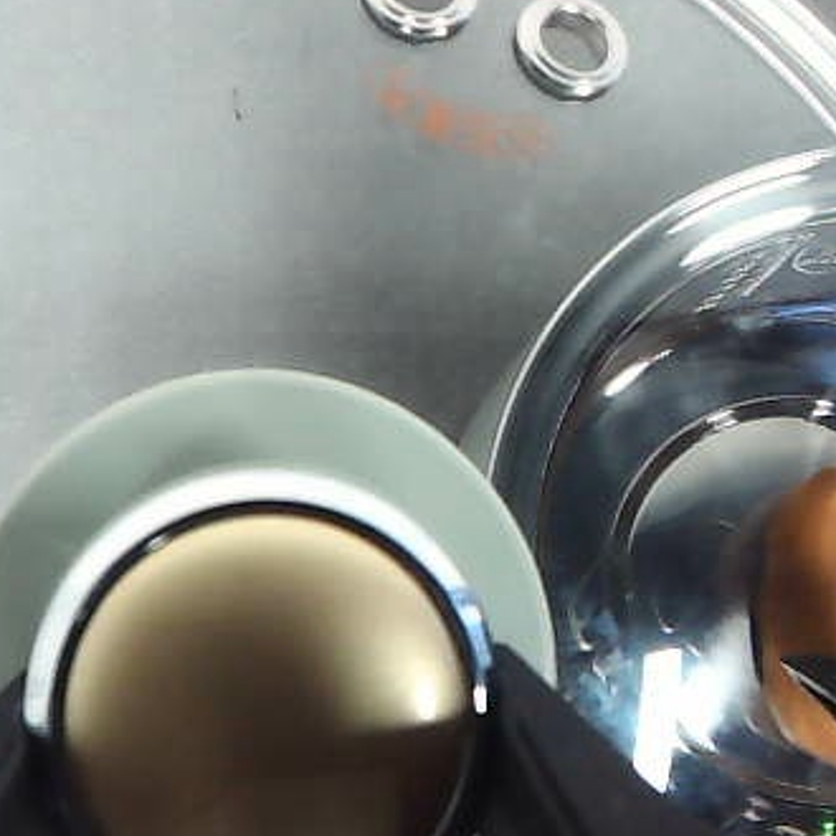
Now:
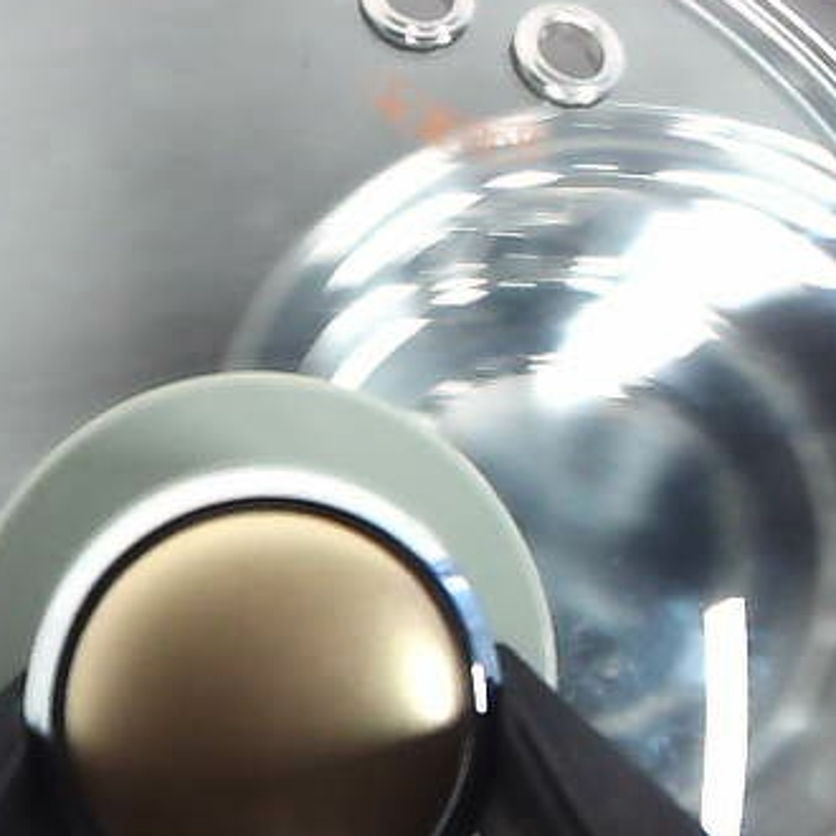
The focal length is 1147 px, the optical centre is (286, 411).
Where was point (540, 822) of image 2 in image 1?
on the gripper
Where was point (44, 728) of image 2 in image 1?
on the gripper
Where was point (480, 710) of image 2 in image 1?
on the gripper
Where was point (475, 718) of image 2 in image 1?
on the gripper
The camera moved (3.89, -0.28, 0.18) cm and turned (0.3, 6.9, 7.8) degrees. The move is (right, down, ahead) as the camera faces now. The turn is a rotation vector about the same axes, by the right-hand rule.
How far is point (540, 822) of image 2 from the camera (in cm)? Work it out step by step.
In image 1: it moves with the camera, so can't triangulate
Depth by eye ≈ 9.4 cm
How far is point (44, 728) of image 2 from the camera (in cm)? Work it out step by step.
In image 1: it moves with the camera, so can't triangulate
Depth by eye ≈ 10.6 cm
